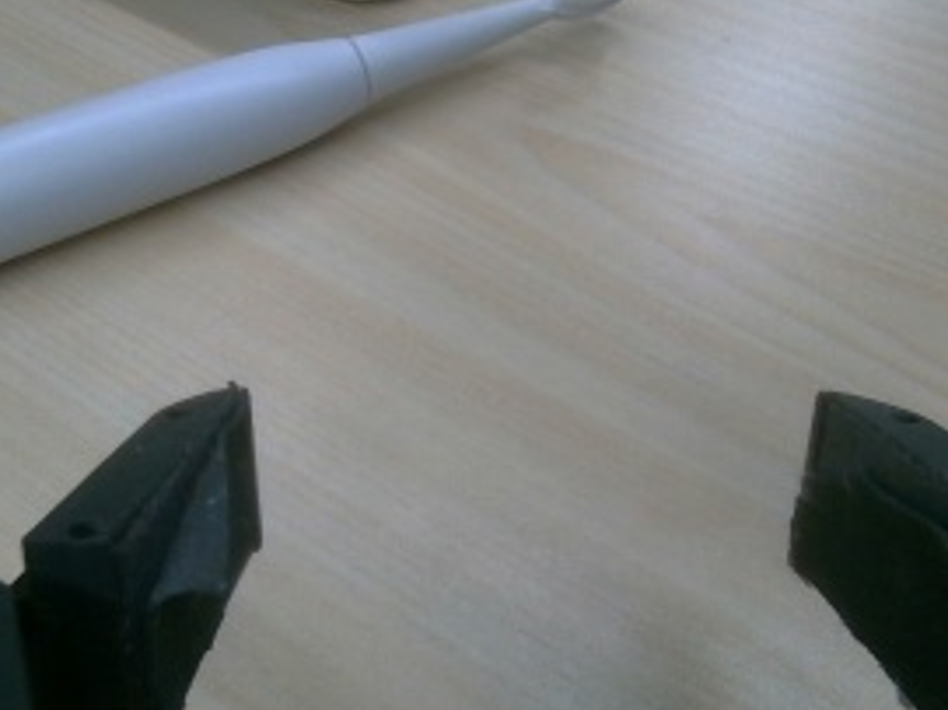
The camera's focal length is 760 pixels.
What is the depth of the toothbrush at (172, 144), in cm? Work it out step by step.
True size ≈ 2.4 cm
Edges: (150, 81), (189, 189)
Apparent size = √((189 - 150)² + (189 - 81)²) = 115 px
Depth = focal length · true size / apparent size = 760 · 2.4 / 115 = 15.9 cm
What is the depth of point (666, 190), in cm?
18.5
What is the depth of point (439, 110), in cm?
19.7
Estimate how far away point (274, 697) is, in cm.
12.1
